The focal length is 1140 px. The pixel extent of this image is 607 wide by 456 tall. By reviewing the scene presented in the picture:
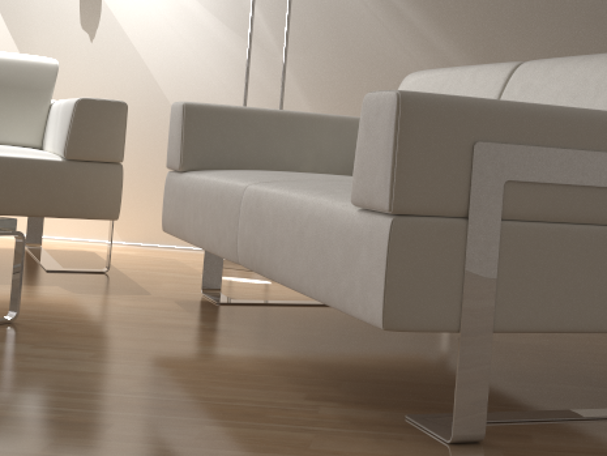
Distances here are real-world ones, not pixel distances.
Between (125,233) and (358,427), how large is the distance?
316cm

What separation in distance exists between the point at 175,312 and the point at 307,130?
682 millimetres

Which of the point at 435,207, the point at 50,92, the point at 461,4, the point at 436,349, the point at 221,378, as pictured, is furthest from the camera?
the point at 461,4

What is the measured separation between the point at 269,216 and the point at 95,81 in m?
2.74

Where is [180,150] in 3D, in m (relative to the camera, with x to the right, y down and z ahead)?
(-0.35, -0.22, 3.34)

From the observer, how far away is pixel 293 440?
1897 mm

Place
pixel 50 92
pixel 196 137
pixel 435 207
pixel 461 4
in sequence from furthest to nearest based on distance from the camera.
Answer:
pixel 461 4, pixel 50 92, pixel 196 137, pixel 435 207

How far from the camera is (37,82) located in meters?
4.34

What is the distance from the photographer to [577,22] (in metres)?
4.74

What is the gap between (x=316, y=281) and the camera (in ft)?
7.05

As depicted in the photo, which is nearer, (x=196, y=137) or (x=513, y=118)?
(x=513, y=118)

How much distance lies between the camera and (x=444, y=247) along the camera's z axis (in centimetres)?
188

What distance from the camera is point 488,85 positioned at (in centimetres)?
294

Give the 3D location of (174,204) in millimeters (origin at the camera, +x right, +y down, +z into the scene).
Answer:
(-364, -71, 3342)

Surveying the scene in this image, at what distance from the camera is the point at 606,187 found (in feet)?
6.45

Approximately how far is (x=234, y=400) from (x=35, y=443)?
0.45 metres

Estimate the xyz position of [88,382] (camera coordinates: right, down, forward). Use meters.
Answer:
(-0.40, 0.29, 2.26)

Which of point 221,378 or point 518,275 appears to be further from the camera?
point 221,378

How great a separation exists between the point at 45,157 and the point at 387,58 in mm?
1668

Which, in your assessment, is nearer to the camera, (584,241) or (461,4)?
(584,241)

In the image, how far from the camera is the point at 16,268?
9.46ft

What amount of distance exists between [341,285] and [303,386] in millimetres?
373

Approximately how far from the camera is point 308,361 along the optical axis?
102 inches
